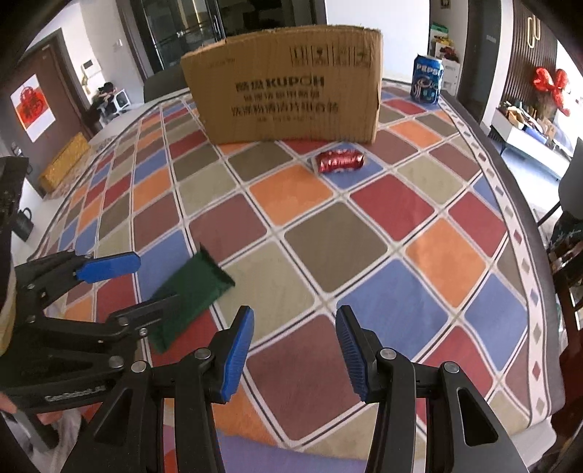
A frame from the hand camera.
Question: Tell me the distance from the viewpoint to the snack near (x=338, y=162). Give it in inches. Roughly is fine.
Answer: 9in.

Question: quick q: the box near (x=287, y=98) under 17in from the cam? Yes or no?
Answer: Yes.

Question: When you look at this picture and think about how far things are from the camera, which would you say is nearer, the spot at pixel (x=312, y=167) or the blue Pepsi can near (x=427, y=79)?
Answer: The spot at pixel (x=312, y=167).

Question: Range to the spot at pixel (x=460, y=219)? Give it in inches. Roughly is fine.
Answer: 7in.

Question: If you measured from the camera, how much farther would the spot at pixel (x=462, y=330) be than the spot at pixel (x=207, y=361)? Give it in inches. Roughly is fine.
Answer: 2in.

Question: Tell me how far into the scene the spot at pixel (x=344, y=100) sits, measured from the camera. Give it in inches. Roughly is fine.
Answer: 8in.

